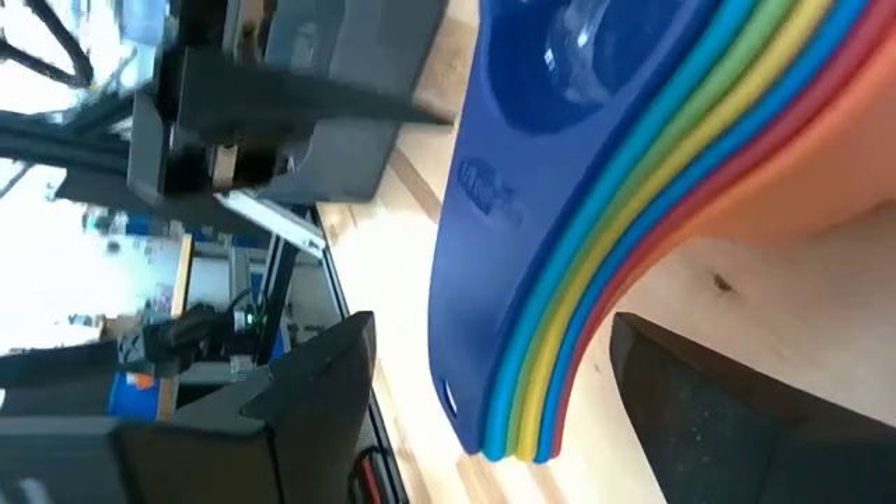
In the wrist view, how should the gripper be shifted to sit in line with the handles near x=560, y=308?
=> You'd go 0.8cm right and 1.8cm up.
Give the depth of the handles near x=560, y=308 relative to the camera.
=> Roughly 8.2cm.
